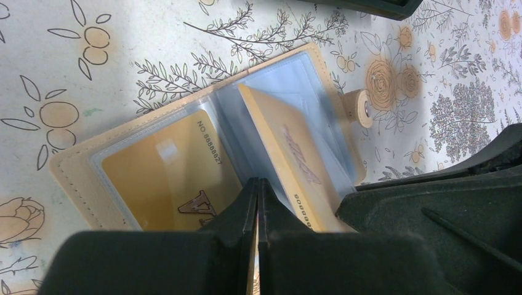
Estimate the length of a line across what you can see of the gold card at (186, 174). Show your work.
Physical size ≈ 5.1 cm
Opposite edges: (127, 205), (226, 154)
Apparent size = √((226 − 127)² + (205 − 154)²) = 111 px
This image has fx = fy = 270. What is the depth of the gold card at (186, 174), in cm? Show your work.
Distance from the camera = focal length × physical size ÷ apparent size = 270 × 5.1 ÷ 111 = 12.4 cm
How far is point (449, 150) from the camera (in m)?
0.273
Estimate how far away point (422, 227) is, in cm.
11.5
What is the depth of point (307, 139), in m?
0.143
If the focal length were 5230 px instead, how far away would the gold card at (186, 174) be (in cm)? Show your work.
Distance from the camera = focal length × physical size ÷ apparent size = 5230 × 5.1 ÷ 111 = 240.3 cm
